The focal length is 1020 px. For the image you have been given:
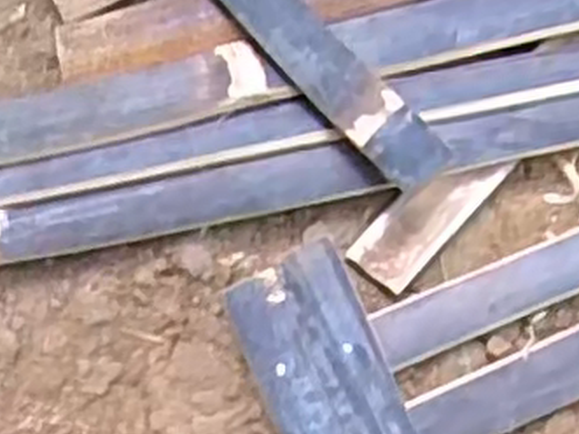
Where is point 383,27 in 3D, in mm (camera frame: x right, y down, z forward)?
(42, -84, 460)

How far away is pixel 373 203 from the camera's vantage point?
45.9 centimetres

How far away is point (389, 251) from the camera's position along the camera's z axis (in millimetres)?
449

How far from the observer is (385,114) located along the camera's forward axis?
0.434m

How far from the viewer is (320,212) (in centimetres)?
46.0

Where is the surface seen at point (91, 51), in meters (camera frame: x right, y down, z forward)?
(-0.088, -0.073, 0.456)

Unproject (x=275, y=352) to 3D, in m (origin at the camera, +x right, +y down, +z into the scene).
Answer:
(-0.006, 0.057, 0.427)

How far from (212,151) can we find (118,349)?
3.80 inches

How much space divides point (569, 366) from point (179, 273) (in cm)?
17.2

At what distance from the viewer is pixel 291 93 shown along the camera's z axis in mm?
450

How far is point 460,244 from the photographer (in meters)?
0.456

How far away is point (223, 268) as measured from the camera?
45.4 cm

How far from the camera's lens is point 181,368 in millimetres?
445

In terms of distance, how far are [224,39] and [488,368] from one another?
18.6 cm

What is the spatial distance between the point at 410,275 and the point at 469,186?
48 mm

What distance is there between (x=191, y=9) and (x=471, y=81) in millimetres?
128

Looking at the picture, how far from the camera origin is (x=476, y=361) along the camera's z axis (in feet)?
1.456

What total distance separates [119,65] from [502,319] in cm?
20.1
